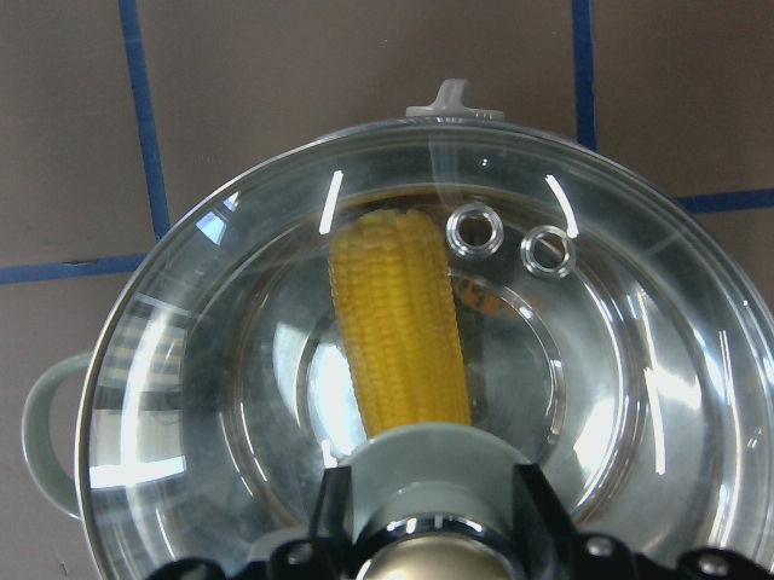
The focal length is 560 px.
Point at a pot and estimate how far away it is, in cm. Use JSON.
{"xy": [617, 338], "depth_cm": 24.1}
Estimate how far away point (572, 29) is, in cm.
29.0
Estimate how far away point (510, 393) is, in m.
0.280
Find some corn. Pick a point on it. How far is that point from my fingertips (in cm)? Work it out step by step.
Where the fingertips would meet: pixel (432, 496), depth: about 16.0 cm
Corn: pixel (393, 301), depth: about 22.2 cm
Forward = object depth - fingertip depth = 22.2 - 16.0 = 6.2 cm
Right of the fingertips: about -1.1 cm
Down from the fingertips: about -5.4 cm
Straight-line distance = sqrt(forward^2 + right^2 + down^2) = sqrt(6.2^2 + (-1.1)^2 + (-5.4)^2) = 8.3 cm
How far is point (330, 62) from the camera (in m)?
0.300
